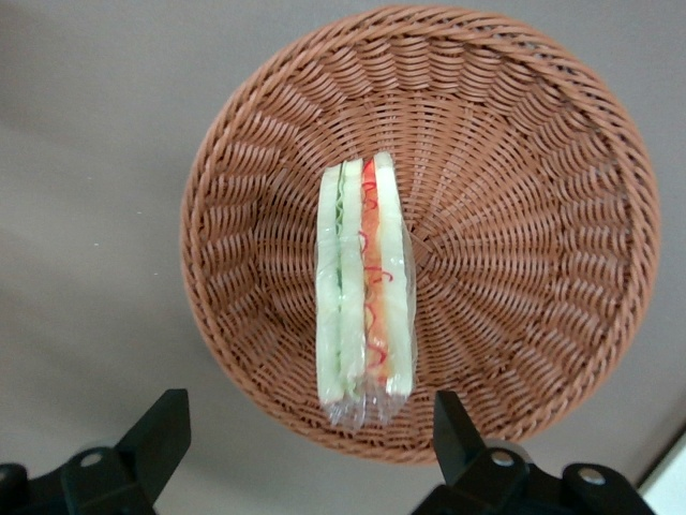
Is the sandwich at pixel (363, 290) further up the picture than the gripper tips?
Yes.

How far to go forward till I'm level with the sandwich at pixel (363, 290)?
Around 0.049 metres forward.

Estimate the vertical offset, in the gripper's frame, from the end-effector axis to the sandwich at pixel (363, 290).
The gripper should go 0.031 metres up.

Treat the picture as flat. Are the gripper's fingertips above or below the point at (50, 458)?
The gripper's fingertips appear above the point at (50, 458) in the picture.

